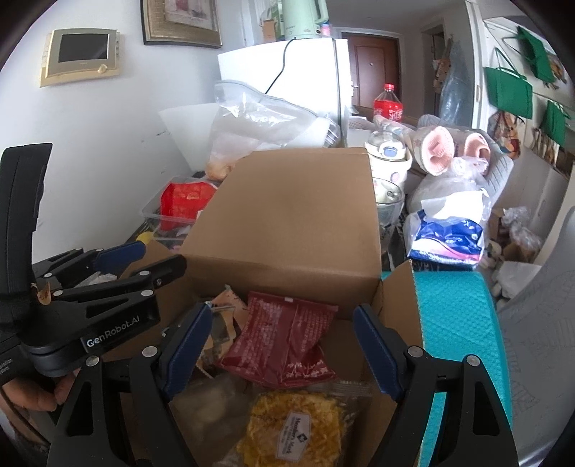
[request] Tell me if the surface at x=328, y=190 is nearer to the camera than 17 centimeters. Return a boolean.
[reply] false
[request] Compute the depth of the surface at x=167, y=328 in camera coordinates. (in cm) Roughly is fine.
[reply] The depth is 23 centimeters.
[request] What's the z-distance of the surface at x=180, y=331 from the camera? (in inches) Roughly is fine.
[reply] The depth is 3 inches.
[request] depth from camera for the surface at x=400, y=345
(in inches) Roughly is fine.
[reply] Maybe 3 inches.
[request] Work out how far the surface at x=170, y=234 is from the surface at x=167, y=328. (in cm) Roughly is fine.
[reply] About 20 centimeters apart.
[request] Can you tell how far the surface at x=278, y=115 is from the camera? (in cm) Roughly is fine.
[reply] Somewhere near 33 centimeters.
